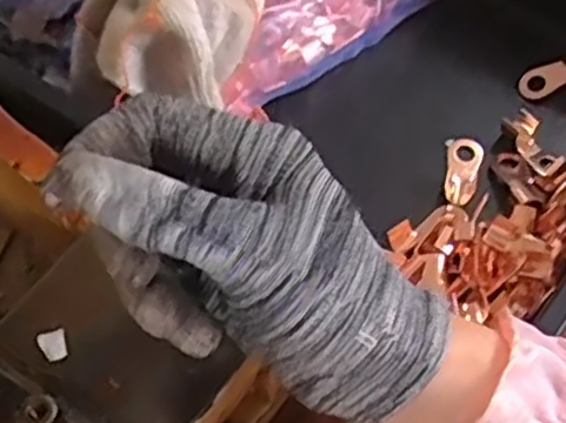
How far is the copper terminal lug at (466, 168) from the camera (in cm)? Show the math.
Edge pixels: (466, 138), (460, 207)
Actual size: about 3.7 cm
Size in pixels = sqrt((466 - 460)^2 + (207 - 138)^2) = 69 px
Focal length: about 800 px
Distance from the camera = focal length * actual size / size in pixels = 800 * 3.7 / 69 = 42.9 cm
